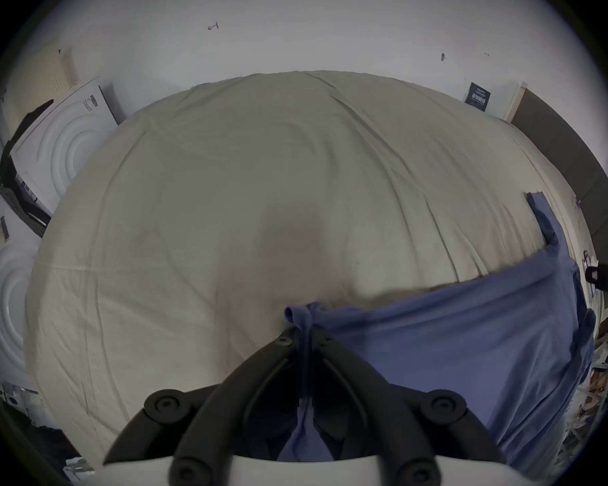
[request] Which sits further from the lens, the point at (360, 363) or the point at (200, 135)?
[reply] The point at (200, 135)
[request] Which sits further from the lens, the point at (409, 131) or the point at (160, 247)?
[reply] The point at (409, 131)
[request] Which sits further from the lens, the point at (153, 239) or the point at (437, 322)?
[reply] The point at (153, 239)
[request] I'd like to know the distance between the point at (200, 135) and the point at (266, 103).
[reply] 141 millimetres
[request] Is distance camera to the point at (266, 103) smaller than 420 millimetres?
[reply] Yes
